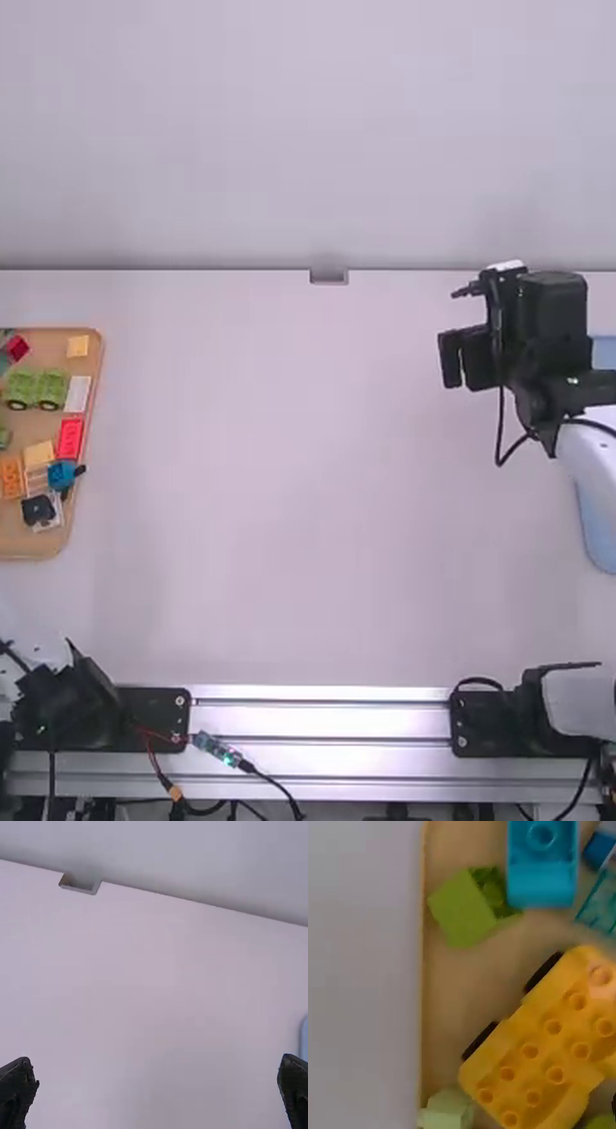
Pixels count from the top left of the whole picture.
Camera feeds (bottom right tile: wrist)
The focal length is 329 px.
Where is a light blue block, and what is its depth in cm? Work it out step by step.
Location: (542, 843)
Edges: (507, 842), (577, 842)
Size in pixels = 577 - 507 = 70 px
Physical size ≈ 3.4 cm
Distance = focal length · physical size / size in pixels = 329 · 3.4 / 70 = 16.0 cm
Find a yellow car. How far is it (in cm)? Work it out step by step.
Location: (556, 1041)
Edges: (519, 1006), (600, 1082)
Size in pixels = √((600 - 519)² + (1082 - 1006)²) = 111 px
Physical size ≈ 5.3 cm
Distance = focal length · physical size / size in pixels = 329 · 5.3 / 111 = 15.7 cm
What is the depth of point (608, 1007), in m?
0.153
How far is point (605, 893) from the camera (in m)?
0.154
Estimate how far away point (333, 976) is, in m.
0.221
